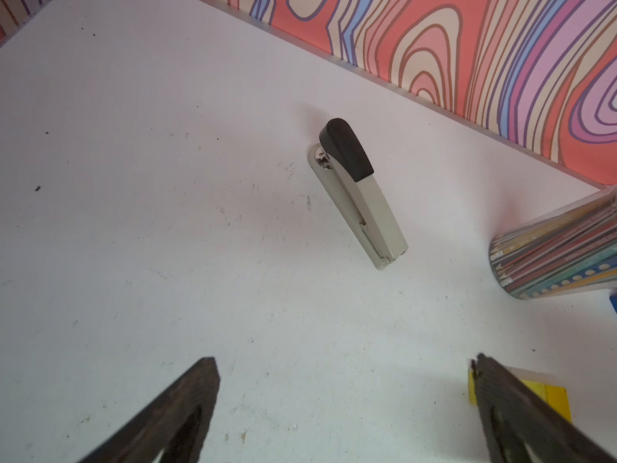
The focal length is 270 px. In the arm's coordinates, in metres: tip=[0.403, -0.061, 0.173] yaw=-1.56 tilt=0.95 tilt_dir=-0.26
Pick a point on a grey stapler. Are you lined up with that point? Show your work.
Grey stapler: at (338, 158)
Spot straight below the gripper: (281, 362)
Error right in the picture ≈ 0.032 m
Error up in the picture ≈ 0.169 m
Picture right, in the arm's axes = (cos(yaw), sin(yaw)) = (cos(-1.56), sin(-1.56)) = (0.011, -1.000)
Picture up, in the arm's axes = (-sin(yaw), cos(yaw)) = (1.000, 0.011)
Move = error right · picture right + error up · picture up = 0.032 · (0.011, -1.000) + 0.169 · (1.000, 0.011) = (0.169, -0.030) m
Target = tip + move = (0.403, -0.061) + (0.169, -0.030) = (0.572, -0.091) m
Distance to move = √(0.169² + (-0.030)²) = 0.172 m
Lined up (within 0.02 m)? 0.172 ≥ 0.02, so no
